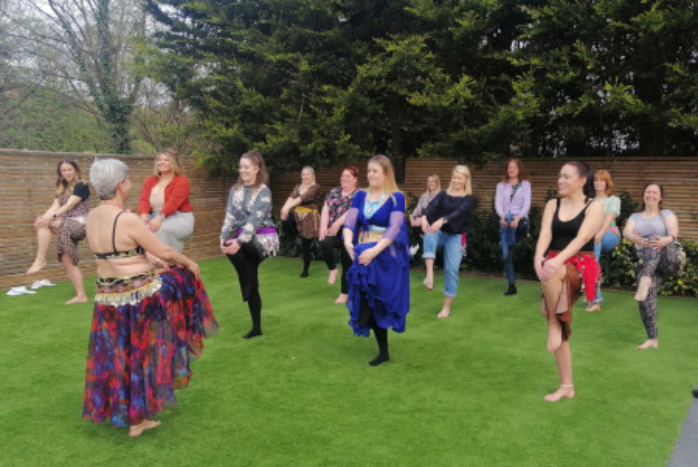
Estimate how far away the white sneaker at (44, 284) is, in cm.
822.7
